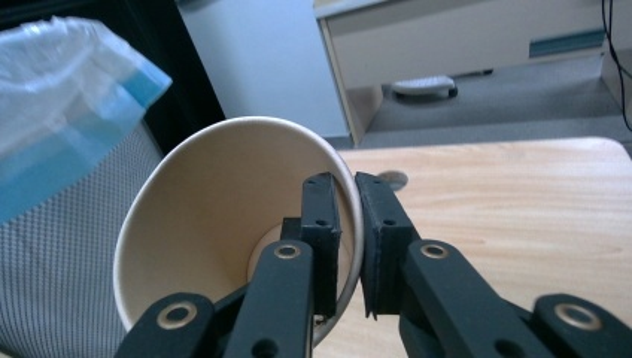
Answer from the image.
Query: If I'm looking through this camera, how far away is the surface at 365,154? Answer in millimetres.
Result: 505 mm
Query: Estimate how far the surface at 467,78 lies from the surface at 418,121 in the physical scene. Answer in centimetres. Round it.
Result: 55 cm
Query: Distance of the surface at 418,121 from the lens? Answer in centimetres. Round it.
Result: 176 cm
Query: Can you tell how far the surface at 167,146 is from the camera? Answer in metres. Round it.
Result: 1.73 m
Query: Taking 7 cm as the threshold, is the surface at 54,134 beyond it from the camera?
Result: yes
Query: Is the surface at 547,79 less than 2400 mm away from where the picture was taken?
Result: yes
